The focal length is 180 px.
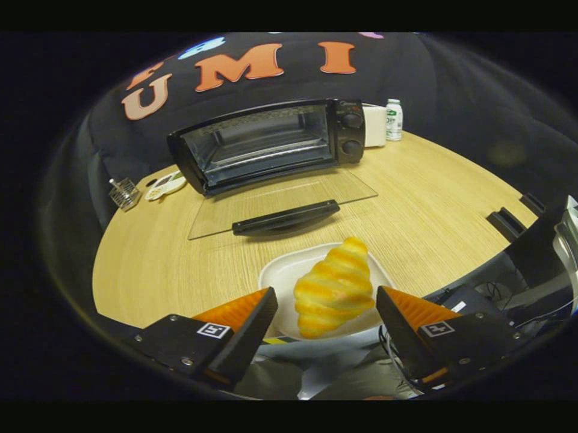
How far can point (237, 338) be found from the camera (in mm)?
66

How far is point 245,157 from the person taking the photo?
11.97 inches

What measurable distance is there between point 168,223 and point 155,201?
0.549 feet

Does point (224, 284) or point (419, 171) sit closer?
point (224, 284)

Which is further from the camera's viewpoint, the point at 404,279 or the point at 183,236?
the point at 183,236

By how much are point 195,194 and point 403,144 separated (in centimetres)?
65.4

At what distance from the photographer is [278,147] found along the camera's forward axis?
31.3 centimetres

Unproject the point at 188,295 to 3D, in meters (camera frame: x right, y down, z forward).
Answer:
(-0.125, 0.092, 0.159)

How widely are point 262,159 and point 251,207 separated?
0.361ft

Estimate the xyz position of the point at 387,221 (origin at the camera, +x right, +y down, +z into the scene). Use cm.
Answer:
(13.6, 0.2, 20.3)

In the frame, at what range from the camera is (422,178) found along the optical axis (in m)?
0.272

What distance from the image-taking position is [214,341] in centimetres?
5.5

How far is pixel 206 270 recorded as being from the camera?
185 mm

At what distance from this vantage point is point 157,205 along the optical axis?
32.0 cm

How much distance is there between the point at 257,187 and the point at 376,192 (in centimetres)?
20.4

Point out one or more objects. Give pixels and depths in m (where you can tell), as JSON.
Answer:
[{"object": "black door handle", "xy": [285, 218], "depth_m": 0.203}, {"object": "white plate", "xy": [282, 277], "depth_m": 0.172}, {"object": "golden croissant", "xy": [334, 288]}, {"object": "small wire basket", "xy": [124, 193]}, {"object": "small white bottle", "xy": [394, 119]}, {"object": "flat packet", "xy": [166, 186], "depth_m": 0.359}]

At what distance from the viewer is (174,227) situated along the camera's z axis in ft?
0.822

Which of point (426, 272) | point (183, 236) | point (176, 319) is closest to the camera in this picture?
point (176, 319)
